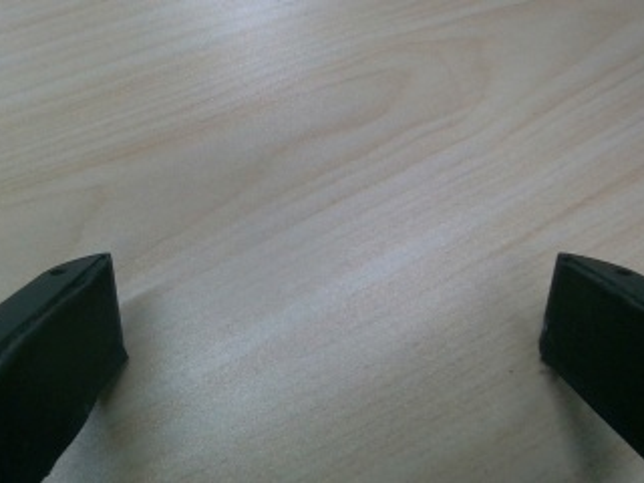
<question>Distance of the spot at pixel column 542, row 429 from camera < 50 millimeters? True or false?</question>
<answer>False</answer>
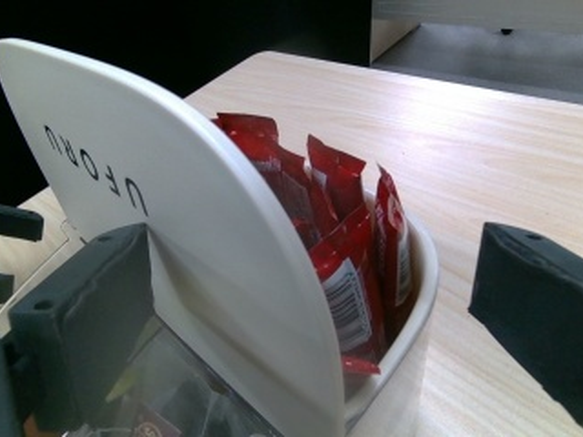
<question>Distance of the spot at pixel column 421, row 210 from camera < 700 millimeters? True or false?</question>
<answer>True</answer>
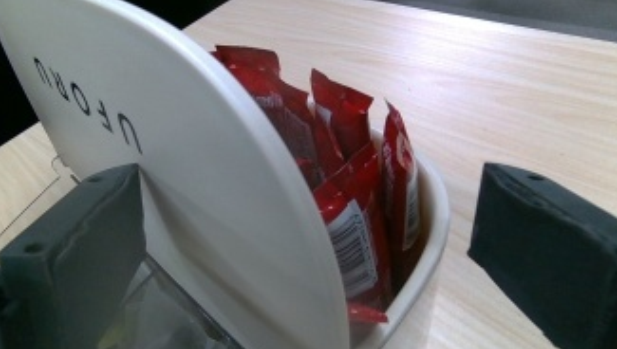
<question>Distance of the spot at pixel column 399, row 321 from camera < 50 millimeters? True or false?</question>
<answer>False</answer>
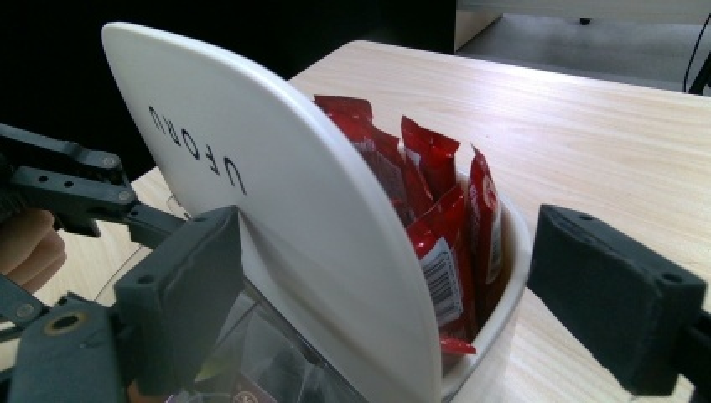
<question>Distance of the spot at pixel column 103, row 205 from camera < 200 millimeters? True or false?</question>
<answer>True</answer>
